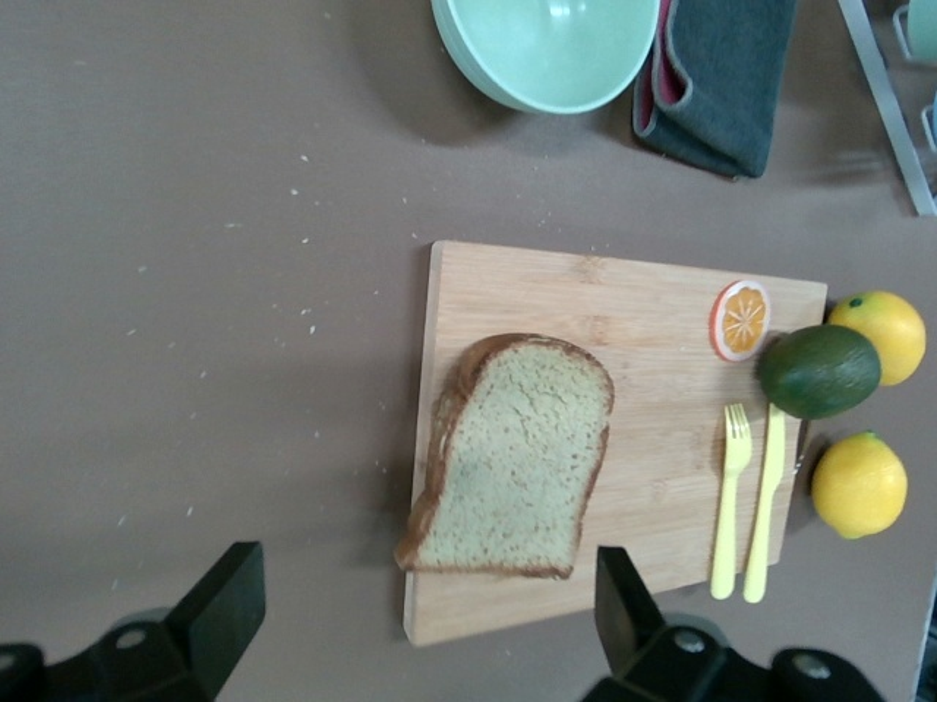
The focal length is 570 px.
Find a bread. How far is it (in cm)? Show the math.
Pixel: (519, 439)
Edges: (481, 571), (545, 337)
Apparent size = √((545 - 481)² + (571 - 337)²) = 243 px
Real size ≈ 13.9 cm
Depth = focal length × real size / apparent size = 570 × 13.9 / 243 = 32.6 cm
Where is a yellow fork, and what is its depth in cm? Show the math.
Pixel: (737, 461)
Edges: (724, 599), (740, 405)
Apparent size = √((740 - 724)² + (599 - 405)²) = 195 px
Real size ≈ 15.4 cm
Depth = focal length × real size / apparent size = 570 × 15.4 / 195 = 45.0 cm
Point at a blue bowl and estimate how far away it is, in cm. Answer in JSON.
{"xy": [558, 57], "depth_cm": 30.0}
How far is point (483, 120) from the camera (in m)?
0.312
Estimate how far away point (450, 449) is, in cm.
30.1
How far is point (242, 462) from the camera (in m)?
0.288
